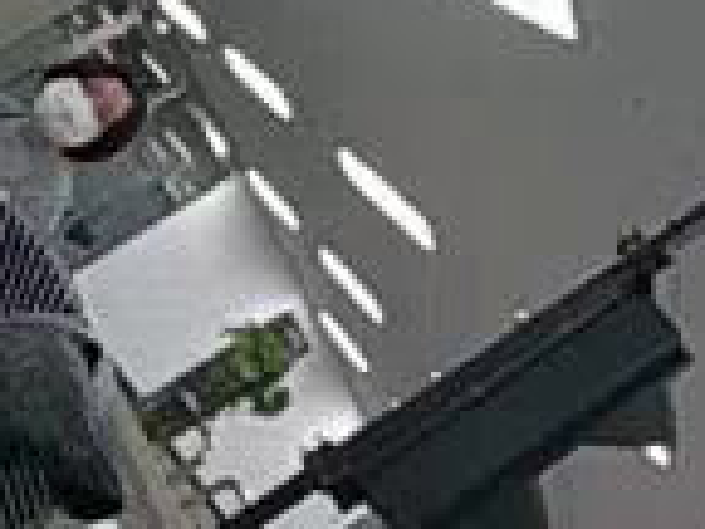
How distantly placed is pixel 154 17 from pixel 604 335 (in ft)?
22.979

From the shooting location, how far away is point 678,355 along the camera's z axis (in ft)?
6.881

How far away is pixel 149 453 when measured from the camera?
8.014 meters

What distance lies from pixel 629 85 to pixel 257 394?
489.1 cm

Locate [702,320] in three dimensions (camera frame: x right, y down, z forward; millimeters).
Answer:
(1330, 215, 3964)

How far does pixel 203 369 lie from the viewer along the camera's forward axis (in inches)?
316.07

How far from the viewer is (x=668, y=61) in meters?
3.372

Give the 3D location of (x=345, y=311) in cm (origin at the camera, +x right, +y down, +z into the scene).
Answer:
(-4.5, 35.3, 784.1)

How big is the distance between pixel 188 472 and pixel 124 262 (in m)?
1.651

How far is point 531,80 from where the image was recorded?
4353 millimetres

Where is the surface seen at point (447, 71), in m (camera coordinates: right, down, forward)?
(0.454, -0.897, 5.074)

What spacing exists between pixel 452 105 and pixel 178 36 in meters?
3.806

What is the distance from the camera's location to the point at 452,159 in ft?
18.395

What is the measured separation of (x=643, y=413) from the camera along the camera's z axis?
84.55 inches

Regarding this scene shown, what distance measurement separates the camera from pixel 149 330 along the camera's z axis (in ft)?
26.369

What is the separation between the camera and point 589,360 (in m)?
2.104

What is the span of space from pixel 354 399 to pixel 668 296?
4.233 m
